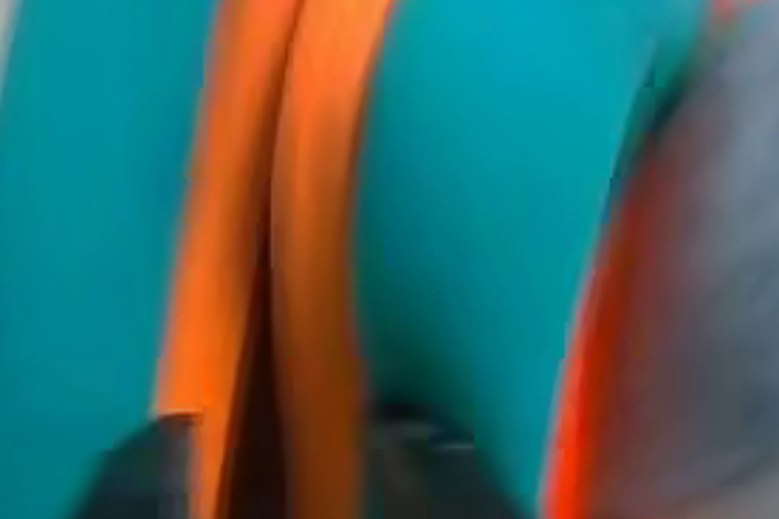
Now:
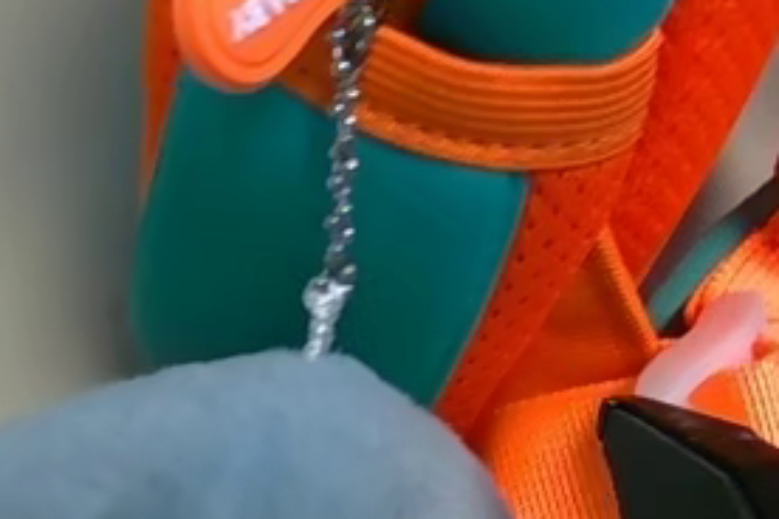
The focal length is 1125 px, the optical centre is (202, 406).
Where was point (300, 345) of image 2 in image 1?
out of view
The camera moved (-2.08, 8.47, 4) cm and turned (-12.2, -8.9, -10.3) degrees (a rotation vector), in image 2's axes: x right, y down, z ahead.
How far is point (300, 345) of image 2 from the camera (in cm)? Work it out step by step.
Match in image 1: out of view, so can't triangulate
Depth by eye ≈ 16.5 cm
